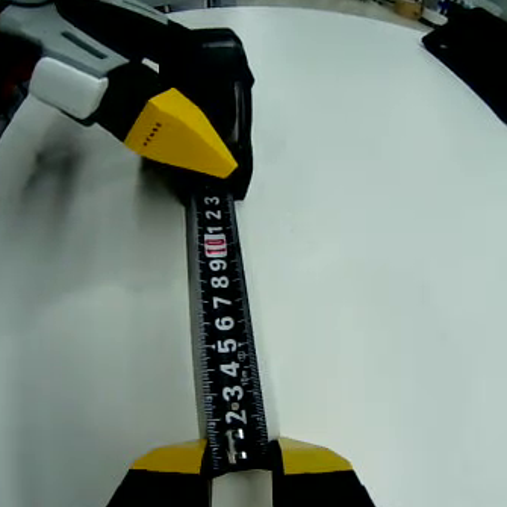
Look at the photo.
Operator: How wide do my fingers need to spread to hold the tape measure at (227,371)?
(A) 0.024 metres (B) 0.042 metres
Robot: (A) 0.024 metres
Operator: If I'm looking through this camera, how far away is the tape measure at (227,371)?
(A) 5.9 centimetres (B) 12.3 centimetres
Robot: (B) 12.3 centimetres
